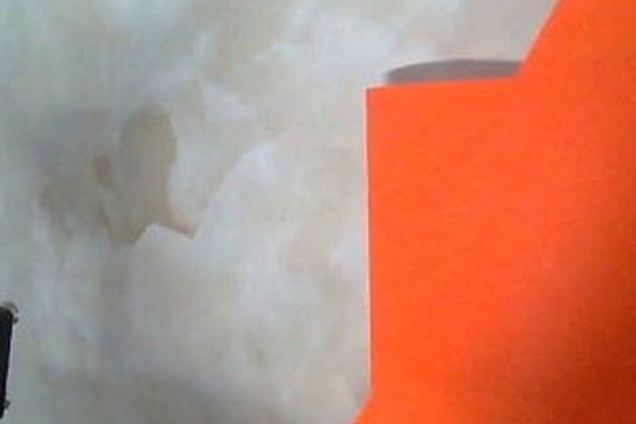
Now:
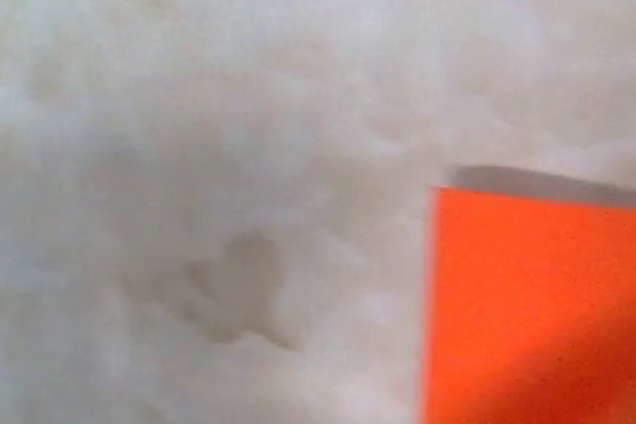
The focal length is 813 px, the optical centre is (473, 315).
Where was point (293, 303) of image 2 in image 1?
[188, 179]
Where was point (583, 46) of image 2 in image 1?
out of view
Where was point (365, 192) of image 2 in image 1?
[246, 26]
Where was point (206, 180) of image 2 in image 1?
[104, 57]
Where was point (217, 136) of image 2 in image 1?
[110, 4]
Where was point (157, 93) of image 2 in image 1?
out of view
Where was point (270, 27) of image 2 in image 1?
out of view
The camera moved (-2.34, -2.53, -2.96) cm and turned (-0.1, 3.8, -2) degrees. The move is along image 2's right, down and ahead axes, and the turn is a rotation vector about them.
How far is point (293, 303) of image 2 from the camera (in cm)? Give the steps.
Same point in image 1: (188, 179)
Lens distortion: small
With the camera's turn undone = (188, 179) rotated by (0.1, -3.8, 2) degrees = (131, 163)
Parallax in x = 131 - 293 = -162 px
Pixels from centre = 131 - 473 = -342 px
Depth = (focal length · move right - pixels from centre · move ahead) / parallax = (813 · (-2.34) - (-342) · (-2.96)) / (-162) = (-1902.42 - 1012.32) / (-162) = -2914.74 / (-162) = 18.0 cm
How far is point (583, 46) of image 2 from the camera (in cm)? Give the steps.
Same point in image 1: out of view, so can't triangulate
Depth ≈ 12.7 cm
